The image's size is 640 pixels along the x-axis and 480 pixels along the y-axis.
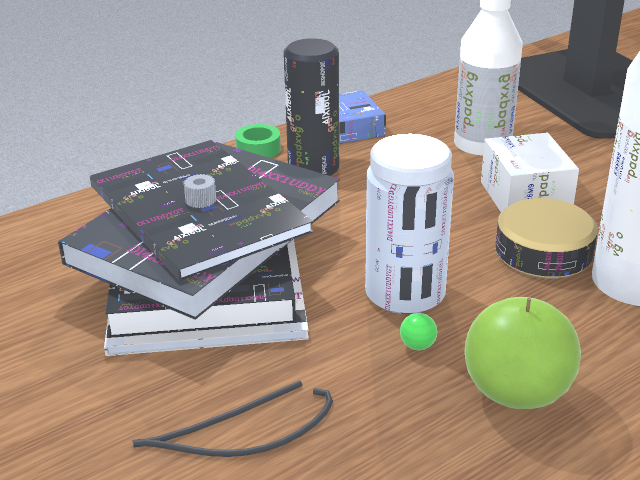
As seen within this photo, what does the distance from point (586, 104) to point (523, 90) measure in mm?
81

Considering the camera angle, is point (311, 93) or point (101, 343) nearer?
point (101, 343)

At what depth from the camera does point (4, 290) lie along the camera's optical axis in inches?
31.35

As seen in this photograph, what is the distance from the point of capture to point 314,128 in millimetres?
912

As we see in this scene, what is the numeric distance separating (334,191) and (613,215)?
24.1 cm

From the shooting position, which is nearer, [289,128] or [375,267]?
[375,267]

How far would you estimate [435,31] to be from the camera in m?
3.153

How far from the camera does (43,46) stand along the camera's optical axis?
3092 millimetres

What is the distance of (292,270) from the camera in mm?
798

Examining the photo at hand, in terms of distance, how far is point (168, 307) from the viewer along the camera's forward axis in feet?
2.348

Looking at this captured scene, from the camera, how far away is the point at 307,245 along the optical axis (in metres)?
0.848

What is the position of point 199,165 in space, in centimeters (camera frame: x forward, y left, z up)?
(83.8, 10.8, 6.7)

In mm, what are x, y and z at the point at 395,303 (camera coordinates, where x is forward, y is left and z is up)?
(748, -61, -51)

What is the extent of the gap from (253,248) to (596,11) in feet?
1.774

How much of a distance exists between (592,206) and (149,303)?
43.9 centimetres

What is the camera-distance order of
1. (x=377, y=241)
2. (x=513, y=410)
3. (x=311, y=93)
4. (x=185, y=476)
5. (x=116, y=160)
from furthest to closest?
(x=116, y=160)
(x=311, y=93)
(x=377, y=241)
(x=513, y=410)
(x=185, y=476)

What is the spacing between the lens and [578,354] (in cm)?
63.9
